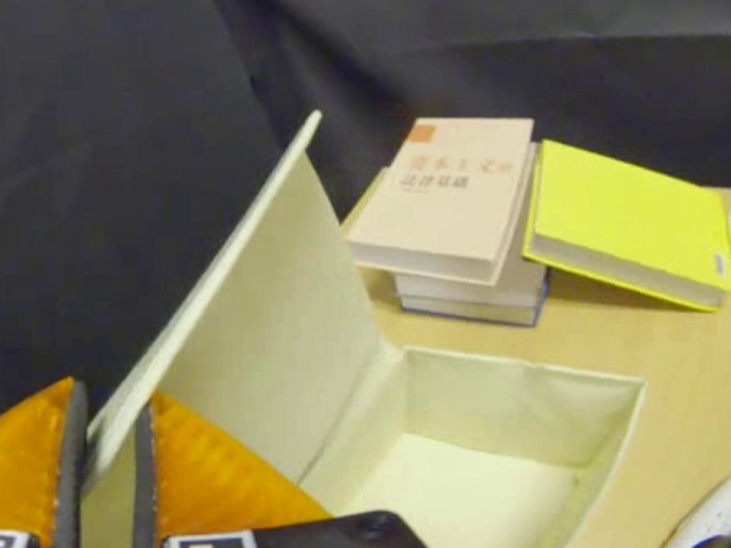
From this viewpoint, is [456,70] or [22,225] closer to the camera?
[22,225]

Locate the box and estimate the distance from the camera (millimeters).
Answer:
(476, 487), 437 millimeters

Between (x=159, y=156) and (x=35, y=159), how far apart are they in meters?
0.22

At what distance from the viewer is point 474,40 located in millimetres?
754

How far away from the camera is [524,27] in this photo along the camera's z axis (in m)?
0.70

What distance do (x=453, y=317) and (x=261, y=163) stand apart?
56.3 cm

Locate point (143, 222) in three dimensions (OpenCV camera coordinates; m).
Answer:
(-0.370, -0.096, 0.835)

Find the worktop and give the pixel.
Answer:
(725, 386)

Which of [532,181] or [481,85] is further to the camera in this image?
[481,85]

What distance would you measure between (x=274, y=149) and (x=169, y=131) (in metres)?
0.23

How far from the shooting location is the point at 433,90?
0.84 metres

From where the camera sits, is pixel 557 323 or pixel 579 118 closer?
pixel 557 323

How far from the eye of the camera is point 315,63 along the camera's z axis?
0.89m

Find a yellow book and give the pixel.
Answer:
(627, 225)

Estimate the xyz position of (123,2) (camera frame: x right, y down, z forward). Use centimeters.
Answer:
(-35.3, -49.3, 67.4)

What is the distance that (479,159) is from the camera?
0.63 meters

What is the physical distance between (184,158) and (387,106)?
1.219 feet

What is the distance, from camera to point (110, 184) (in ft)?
2.51

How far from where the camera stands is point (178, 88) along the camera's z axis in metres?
0.80

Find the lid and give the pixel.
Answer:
(244, 313)

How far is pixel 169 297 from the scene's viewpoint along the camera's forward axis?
3.040 feet
